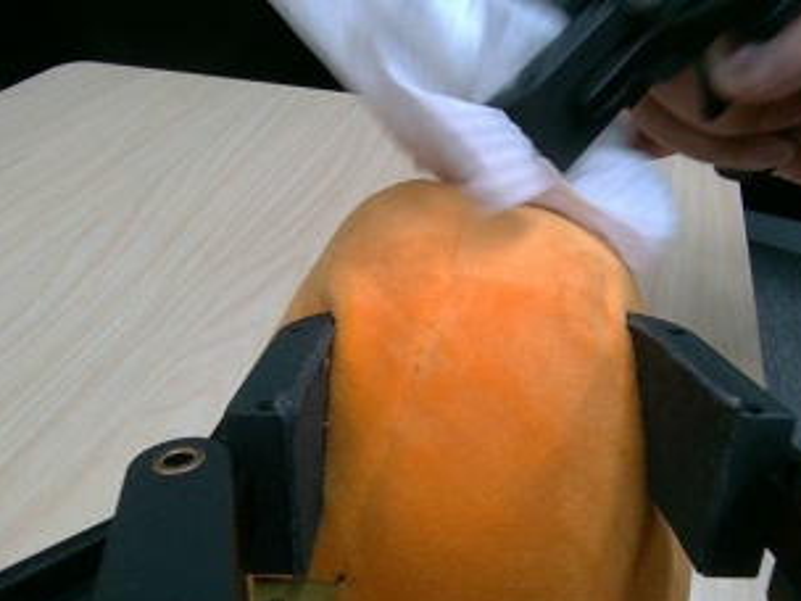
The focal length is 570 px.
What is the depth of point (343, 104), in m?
0.464
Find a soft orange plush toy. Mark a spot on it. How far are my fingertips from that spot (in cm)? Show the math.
Where the fingertips would meet: pixel (478, 354), depth ≈ 11.4 cm
Soft orange plush toy: pixel (496, 533), depth ≈ 8.2 cm
Forward = object depth - fingertip depth = 8.2 - 11.4 = -3.2 cm
Right of the fingertips ≈ 0.0 cm
Down from the fingertips ≈ 2.4 cm
Total distance = √(forward² + right² + down²) = √((-3.2)² + 0.0² + 2.4²) = 4.0 cm
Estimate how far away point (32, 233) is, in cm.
33.6
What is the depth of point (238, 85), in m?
0.491
